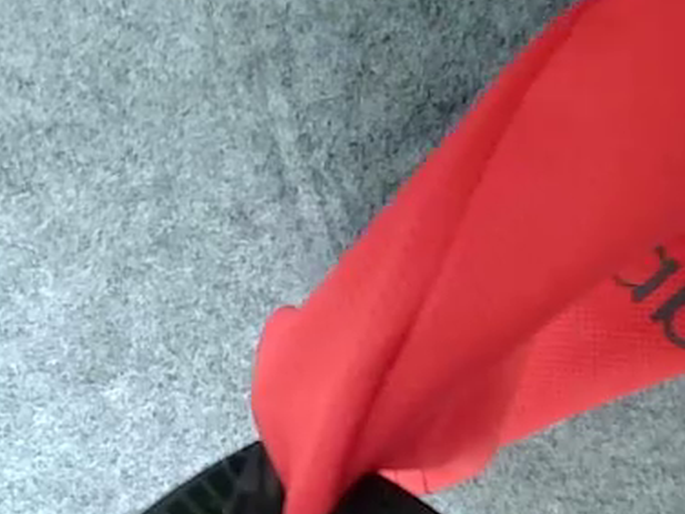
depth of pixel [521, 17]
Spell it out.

nineteen centimetres

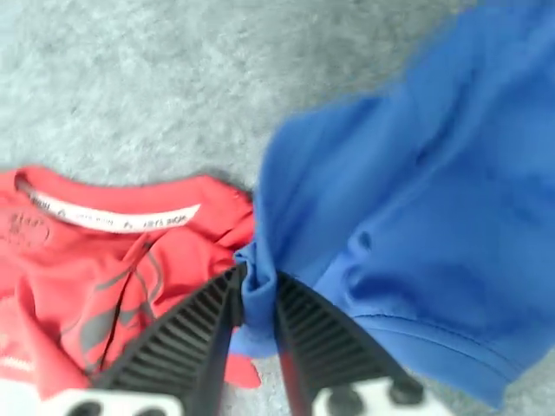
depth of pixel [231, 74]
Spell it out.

twenty-two centimetres

